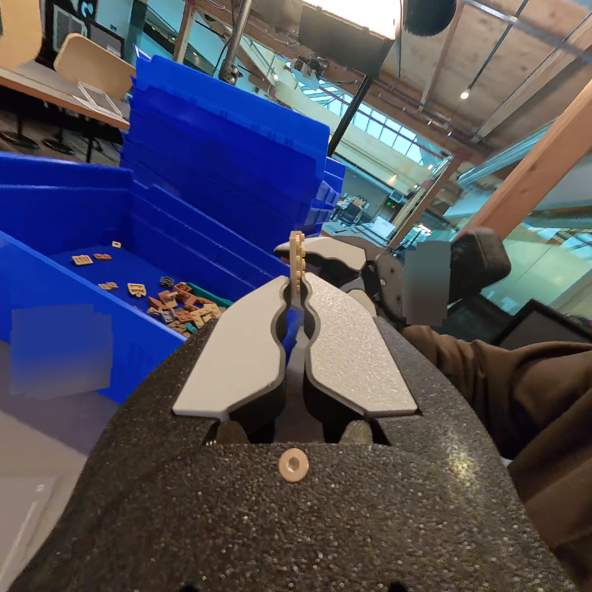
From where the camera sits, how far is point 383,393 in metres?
0.068

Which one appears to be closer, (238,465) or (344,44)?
(238,465)

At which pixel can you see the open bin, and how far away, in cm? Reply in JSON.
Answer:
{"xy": [64, 288], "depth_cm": 14.2}

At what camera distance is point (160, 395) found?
67 millimetres

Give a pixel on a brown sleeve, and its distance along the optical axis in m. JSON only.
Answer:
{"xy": [512, 384], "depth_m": 0.349}

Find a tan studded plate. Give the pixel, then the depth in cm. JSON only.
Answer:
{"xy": [296, 256], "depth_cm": 12.6}

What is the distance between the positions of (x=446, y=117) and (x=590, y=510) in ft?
21.022

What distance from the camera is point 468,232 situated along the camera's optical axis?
194 millimetres

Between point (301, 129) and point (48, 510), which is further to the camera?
point (301, 129)

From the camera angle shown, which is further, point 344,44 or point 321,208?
point 344,44

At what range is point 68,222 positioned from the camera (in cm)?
27.2

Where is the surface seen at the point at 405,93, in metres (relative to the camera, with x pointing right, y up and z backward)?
(2.128, 3.919, -4.809)

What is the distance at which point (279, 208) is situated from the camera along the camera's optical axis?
32.4 centimetres

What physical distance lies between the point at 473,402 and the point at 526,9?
4341 millimetres

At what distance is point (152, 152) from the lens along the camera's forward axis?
13.80 inches

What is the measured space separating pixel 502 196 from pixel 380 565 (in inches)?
73.30

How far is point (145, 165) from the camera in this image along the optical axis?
0.360 meters

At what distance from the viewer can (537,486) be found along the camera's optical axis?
0.294 metres

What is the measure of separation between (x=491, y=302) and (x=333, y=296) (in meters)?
1.699

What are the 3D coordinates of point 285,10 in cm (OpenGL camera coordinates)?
(-17.0, 467.9, -407.7)
